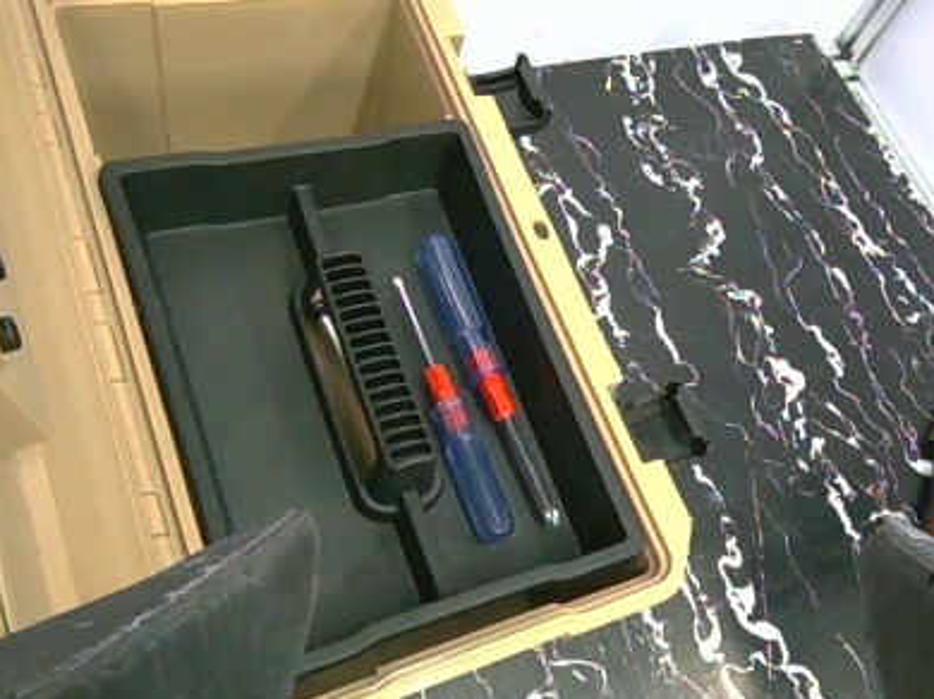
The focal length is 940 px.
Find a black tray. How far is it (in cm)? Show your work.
Pixel: (247, 372)
Edge pixels: (172, 430), (547, 320)
Size in pixels = sqrt((547 - 172)^2 + (430 - 320)^2) = 391 px
Actual size ≈ 19.9 cm
Depth = focal length * actual size / size in pixels = 940 * 19.9 / 391 = 47.8 cm
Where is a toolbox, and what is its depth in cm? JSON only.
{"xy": [89, 168], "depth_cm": 47.3}
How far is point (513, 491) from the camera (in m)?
0.523
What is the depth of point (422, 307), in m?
0.550
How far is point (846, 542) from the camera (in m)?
0.731
